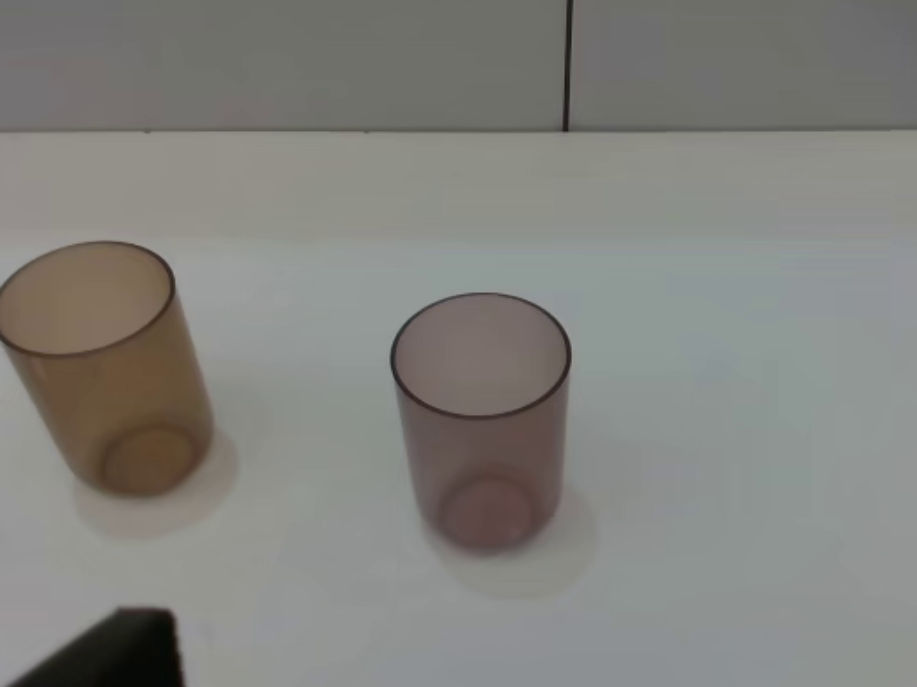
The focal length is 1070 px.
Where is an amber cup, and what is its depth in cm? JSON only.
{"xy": [107, 368], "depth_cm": 39.9}
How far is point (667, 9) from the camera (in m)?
0.615
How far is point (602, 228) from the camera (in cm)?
59.7
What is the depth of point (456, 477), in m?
0.404
